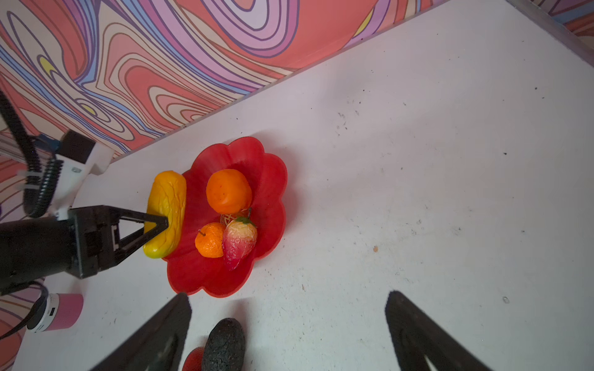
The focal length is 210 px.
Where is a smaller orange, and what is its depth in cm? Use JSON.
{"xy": [209, 238], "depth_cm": 33.7}
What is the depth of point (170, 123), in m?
0.600
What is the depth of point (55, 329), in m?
0.451
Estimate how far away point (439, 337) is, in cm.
6.6
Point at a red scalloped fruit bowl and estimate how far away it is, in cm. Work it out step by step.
Position in the image: (195, 272)
Edges: (212, 295), (248, 137)
Size in pixels = sqrt((248 - 212)**2 + (295 - 137)**2) = 162 px
Actual size ~ 24.7 cm
Distance from the camera = focal length * actual size / size in pixels = 210 * 24.7 / 162 = 32.0 cm
